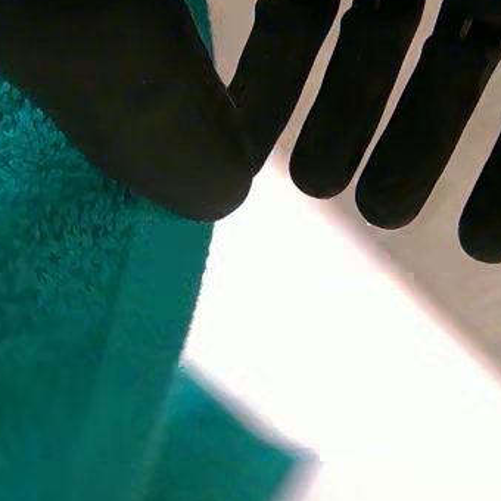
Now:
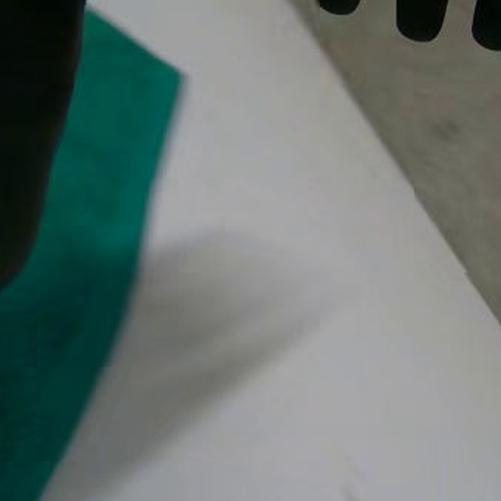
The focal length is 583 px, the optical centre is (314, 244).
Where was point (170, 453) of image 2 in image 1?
out of view
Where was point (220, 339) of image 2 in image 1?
out of view
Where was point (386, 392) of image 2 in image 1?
out of view
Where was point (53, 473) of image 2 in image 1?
out of view
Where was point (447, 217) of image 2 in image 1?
out of view
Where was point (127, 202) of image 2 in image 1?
out of view
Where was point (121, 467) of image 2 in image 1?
out of view
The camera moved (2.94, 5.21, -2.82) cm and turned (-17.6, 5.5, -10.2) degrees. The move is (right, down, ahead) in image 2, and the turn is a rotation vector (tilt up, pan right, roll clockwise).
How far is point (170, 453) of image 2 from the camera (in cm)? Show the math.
Same point in image 1: out of view, so can't triangulate
Depth by eye ~ 25.6 cm
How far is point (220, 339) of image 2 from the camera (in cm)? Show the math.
Same point in image 1: out of view, so can't triangulate
Depth by eye ~ 31.5 cm
